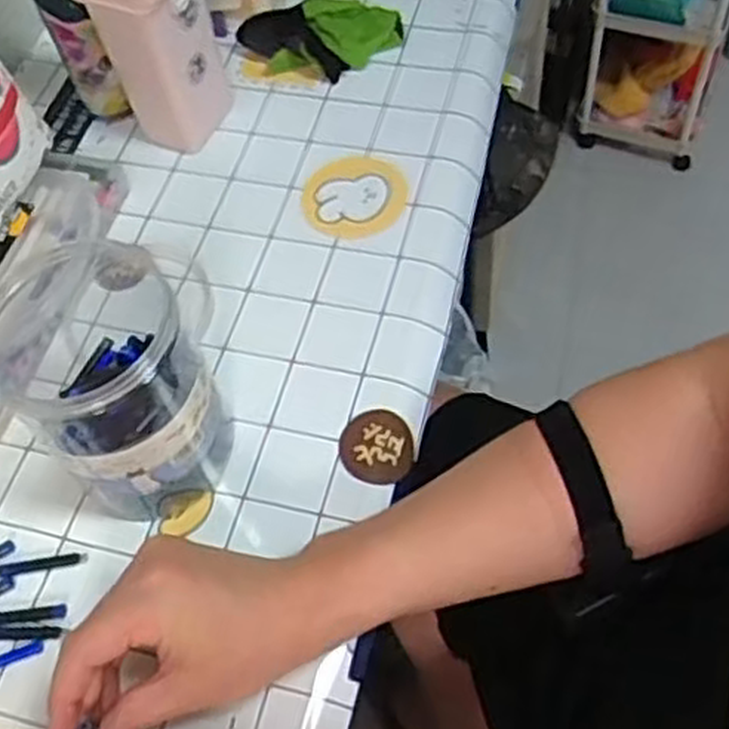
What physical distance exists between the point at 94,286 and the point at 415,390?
242 mm

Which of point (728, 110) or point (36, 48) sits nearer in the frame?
point (36, 48)

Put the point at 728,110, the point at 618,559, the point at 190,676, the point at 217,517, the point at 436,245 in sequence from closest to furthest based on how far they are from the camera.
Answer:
1. the point at 190,676
2. the point at 618,559
3. the point at 217,517
4. the point at 436,245
5. the point at 728,110

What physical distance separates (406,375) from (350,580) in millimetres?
172

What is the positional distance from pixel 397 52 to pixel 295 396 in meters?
0.339

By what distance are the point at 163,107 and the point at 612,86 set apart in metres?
1.182

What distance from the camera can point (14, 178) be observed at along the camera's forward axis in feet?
1.943

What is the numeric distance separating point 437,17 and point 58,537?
20.95 inches

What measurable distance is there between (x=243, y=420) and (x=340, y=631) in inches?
6.63

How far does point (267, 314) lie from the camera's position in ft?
2.017

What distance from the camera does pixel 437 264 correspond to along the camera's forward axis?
0.630 metres

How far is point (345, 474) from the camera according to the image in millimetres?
547

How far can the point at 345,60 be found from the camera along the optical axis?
726mm

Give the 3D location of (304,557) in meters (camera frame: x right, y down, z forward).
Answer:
(-0.032, 0.102, 0.475)

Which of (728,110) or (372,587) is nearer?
(372,587)

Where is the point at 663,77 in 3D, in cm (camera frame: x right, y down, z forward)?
(56.6, -54.4, 162.1)

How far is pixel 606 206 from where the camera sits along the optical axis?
5.324 ft

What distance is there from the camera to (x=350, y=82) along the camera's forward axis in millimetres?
724

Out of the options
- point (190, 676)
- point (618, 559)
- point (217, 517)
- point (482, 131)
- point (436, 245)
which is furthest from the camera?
point (482, 131)

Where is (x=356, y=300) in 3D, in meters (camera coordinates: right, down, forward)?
(-0.006, -0.046, 0.614)

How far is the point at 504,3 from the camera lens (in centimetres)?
77.6

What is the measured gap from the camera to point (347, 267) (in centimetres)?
63.0

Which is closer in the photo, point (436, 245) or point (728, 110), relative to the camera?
point (436, 245)
